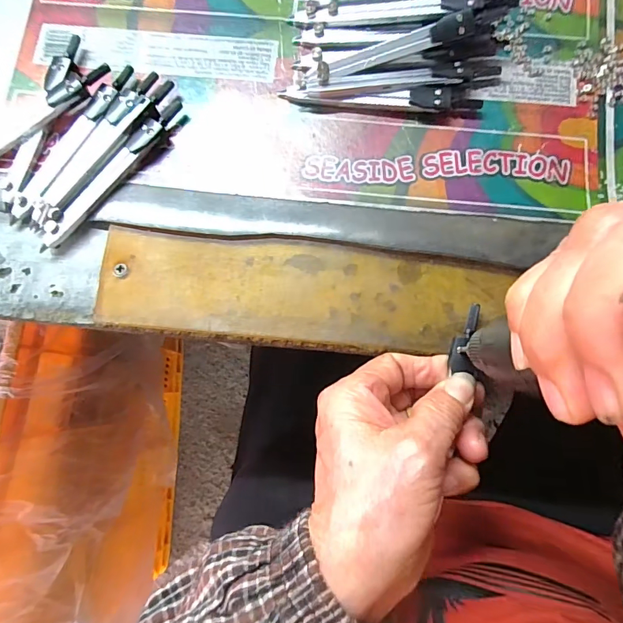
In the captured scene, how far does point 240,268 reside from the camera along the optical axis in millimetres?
231

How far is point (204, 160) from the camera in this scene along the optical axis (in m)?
0.25

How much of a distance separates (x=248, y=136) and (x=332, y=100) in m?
0.05

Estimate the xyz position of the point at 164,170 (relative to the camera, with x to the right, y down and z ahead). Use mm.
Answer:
(-88, -84, 245)

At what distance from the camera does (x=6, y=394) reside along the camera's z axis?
34.2 centimetres

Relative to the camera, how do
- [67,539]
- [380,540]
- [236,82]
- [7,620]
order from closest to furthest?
[380,540], [236,82], [7,620], [67,539]

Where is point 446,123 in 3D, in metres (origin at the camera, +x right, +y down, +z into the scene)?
(0.079, -0.110, 0.246)

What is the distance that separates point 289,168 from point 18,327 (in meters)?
0.28

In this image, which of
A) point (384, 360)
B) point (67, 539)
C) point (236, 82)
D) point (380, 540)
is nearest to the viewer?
point (380, 540)

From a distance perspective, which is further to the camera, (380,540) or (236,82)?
(236,82)

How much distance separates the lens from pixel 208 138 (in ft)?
0.82

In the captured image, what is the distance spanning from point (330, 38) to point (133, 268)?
0.596 ft

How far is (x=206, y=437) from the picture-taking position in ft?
2.76

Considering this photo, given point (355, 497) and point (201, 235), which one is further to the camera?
point (201, 235)

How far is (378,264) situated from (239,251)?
0.258 ft

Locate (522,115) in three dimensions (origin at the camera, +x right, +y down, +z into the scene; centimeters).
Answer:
(12.3, -11.4, 24.6)

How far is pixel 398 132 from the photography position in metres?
0.25

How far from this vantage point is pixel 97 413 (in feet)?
1.60

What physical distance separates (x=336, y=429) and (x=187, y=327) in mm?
99

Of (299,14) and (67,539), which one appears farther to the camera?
(67,539)

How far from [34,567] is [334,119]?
459mm

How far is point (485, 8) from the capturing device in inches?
9.19

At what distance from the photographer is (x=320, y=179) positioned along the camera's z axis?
24.1cm
